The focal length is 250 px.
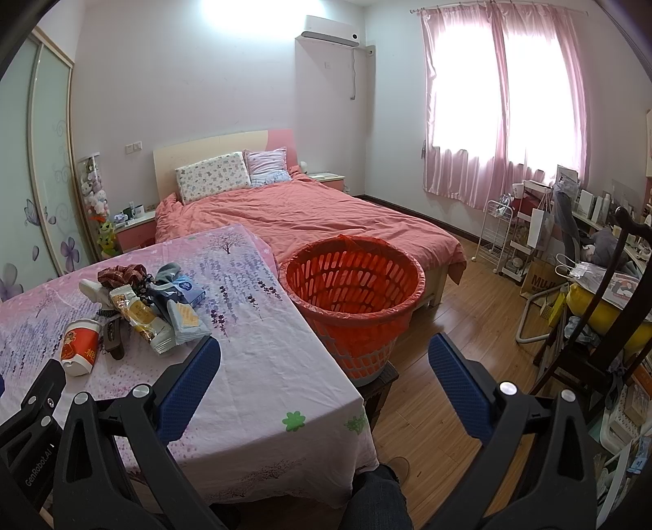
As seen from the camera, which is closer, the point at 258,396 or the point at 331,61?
the point at 258,396

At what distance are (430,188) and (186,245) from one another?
2.591 meters

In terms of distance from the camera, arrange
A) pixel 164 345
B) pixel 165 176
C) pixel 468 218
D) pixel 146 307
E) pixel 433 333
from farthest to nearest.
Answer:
pixel 468 218
pixel 165 176
pixel 433 333
pixel 146 307
pixel 164 345

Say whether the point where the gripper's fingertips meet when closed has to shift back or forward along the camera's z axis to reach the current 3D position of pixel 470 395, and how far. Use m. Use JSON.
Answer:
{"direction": "back", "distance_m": 0.062}

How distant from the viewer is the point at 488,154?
180.7 cm

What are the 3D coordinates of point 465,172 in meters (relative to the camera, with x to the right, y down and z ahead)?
(1.380, -0.918, 2.084)

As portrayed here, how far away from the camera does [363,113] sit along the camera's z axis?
2886 millimetres

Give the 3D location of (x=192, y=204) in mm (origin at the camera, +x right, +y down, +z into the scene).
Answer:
(-1085, -489, 1793)

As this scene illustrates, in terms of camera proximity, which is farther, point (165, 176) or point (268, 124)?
point (268, 124)

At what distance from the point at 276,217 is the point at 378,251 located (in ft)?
3.490

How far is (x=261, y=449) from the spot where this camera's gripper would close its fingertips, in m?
0.170

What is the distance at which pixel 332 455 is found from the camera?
263 mm

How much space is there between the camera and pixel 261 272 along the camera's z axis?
44.2 cm

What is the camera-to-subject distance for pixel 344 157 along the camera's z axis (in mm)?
3029

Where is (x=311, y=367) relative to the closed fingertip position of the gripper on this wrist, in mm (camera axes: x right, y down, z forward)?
(-18, 79, 136)

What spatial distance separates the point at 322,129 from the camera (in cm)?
268.9

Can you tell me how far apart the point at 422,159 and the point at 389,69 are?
1.269 metres

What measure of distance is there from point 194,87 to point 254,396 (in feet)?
8.590

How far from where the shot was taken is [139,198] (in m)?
1.847

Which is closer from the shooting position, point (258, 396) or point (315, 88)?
point (258, 396)

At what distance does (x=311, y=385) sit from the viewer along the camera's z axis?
0.246 metres

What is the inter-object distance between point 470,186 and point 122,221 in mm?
3232

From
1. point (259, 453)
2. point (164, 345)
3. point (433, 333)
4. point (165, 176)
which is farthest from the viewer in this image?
point (165, 176)

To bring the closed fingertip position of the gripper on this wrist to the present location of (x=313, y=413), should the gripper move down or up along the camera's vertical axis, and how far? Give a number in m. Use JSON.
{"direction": "down", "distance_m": 0.108}

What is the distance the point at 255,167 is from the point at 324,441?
239.2cm

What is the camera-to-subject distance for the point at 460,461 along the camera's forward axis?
62.2 centimetres

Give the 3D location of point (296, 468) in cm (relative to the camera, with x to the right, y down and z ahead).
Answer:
(-3.8, 25.7, 24.0)
